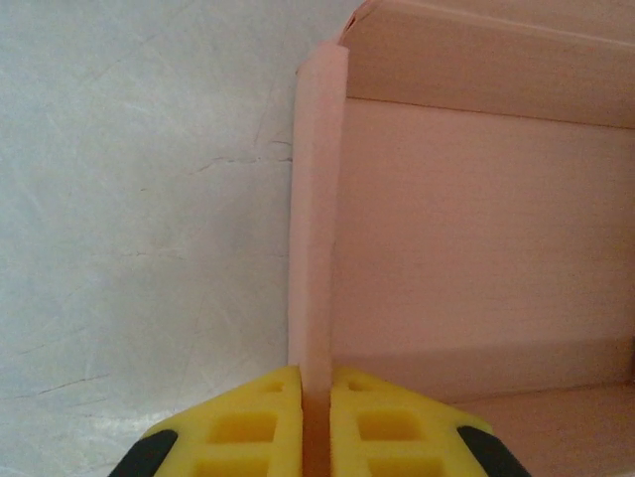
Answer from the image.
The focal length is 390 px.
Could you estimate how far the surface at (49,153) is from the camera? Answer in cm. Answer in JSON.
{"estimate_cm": 9}
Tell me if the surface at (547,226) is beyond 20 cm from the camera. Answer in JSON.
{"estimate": false}
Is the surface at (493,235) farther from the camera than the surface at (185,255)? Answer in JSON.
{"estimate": true}
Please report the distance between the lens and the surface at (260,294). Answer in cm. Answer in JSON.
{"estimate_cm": 11}
